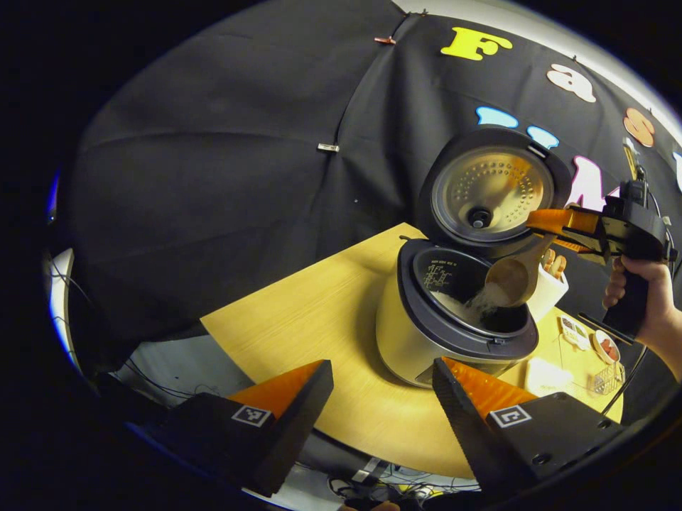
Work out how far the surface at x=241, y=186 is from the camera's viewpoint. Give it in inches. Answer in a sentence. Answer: As far as I can tell, the surface at x=241, y=186 is 25.3 in from the camera.
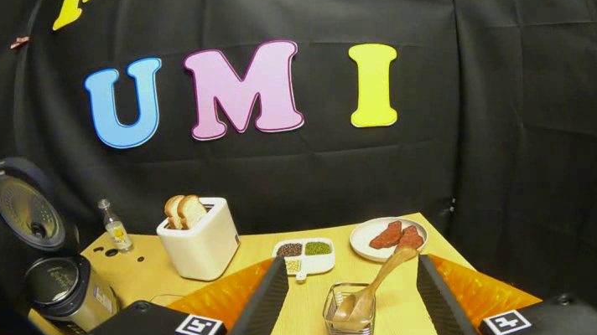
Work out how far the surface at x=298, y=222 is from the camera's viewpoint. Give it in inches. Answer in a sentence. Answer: As far as I can tell, the surface at x=298, y=222 is 35.9 in from the camera.
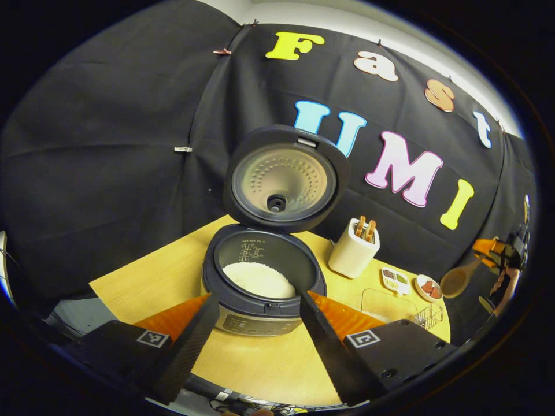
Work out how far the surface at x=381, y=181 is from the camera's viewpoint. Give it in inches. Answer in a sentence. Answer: As far as I can tell, the surface at x=381, y=181 is 28.3 in from the camera.
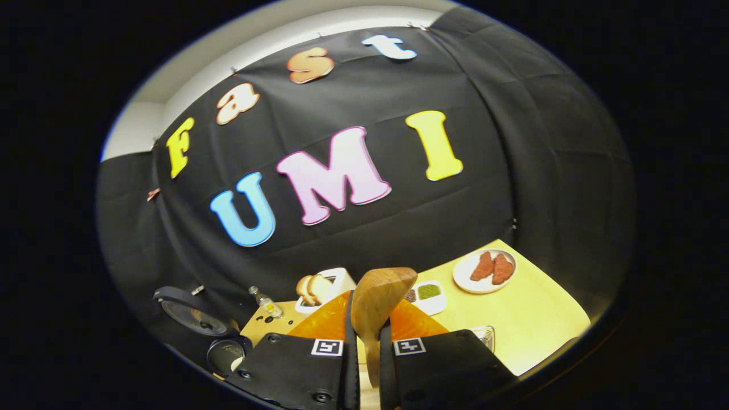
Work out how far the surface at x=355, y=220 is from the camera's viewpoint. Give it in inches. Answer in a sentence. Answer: As far as I can tell, the surface at x=355, y=220 is 26.7 in from the camera.
